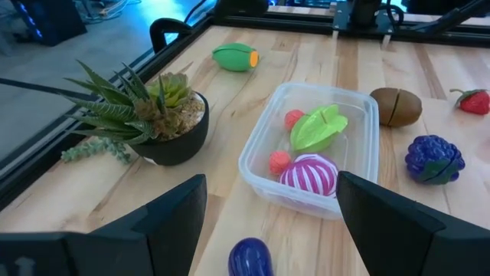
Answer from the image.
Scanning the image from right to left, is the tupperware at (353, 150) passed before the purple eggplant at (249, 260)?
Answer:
yes
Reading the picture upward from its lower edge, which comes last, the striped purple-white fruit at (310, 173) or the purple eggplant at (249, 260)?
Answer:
the striped purple-white fruit
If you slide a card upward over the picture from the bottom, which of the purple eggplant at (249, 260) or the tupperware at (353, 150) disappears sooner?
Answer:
the purple eggplant
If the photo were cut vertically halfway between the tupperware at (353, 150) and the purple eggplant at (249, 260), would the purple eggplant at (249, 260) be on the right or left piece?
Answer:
left
